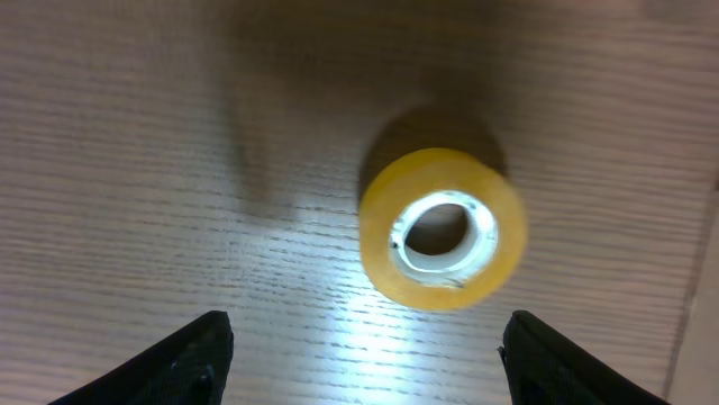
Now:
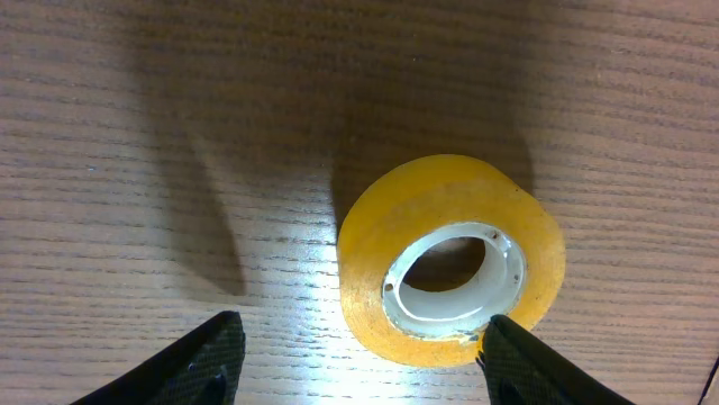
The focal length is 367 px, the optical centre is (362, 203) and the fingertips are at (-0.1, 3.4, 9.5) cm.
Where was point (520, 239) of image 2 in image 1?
[491, 205]
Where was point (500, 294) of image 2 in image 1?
[479, 252]
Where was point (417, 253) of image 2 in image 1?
[414, 217]
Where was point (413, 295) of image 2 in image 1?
[415, 255]
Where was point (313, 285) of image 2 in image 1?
[340, 247]
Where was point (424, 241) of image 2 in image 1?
[420, 203]
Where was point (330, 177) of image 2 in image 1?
[357, 162]
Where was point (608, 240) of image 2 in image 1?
[570, 221]
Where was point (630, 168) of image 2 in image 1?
[583, 163]
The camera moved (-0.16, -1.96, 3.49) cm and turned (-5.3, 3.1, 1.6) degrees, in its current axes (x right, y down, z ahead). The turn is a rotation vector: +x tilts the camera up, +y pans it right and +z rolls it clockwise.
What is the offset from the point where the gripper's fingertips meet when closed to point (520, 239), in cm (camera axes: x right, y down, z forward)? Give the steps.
Match in image 1: (491, 205)
Lens distortion: small
With the camera's turn undone = (491, 205) rotated by (5.3, -3.1, -1.6) degrees = (469, 168)
Shift in y = 168 - 239 = -71 px
Pixels from centre = 168 - 203 = -35 px
Depth = (focal length × move down - pixels from centre × move ahead) / shift = (367 × (-1.96) - (-35) × 3.49) / (-71) = (-719.32 - (-122.15)) / (-71) = -597.17 / (-71) = 8.4 cm
Right of the camera = (x - centre x) × depth / focal length = (520 - 362) × 8.4 / 367 = 3.6 cm
Down from the camera = (y - centre y) × depth / focal length = (239 - 203) × 8.4 / 367 = 0.8 cm
Offset = (right, down, depth) - fingertips = (3.6, 0.8, 8.4) - (-0.1, 3.4, 9.5) = (3.7, -2.6, -1.1) cm
Between the fingers? no
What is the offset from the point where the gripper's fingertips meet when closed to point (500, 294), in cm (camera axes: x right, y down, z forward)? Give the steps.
Match in image 1: (479, 252)
Lens distortion: small
With the camera's turn undone = (479, 252) rotated by (5.3, -3.1, -1.6) degrees = (457, 214)
Shift in y = 214 - 294 = -80 px
Pixels from centre = 214 - 203 = 11 px
Depth = (focal length × move down - pixels from centre × move ahead) / shift = (367 × (-1.96) - 11 × 3.49) / (-80) = (-719.32 - 38.39) / (-80) = -757.71 / (-80) = 9.5 cm
Right of the camera = (x - centre x) × depth / focal length = (500 - 362) × 9.5 / 367 = 3.6 cm
Down from the camera = (y - centre y) × depth / focal length = (294 - 203) × 9.5 / 367 = 2.4 cm
Offset = (right, down, depth) - fingertips = (3.6, 2.4, 9.5) - (-0.1, 3.4, 9.5) = (3.7, -1.0, 0.0) cm
Between the fingers? maybe
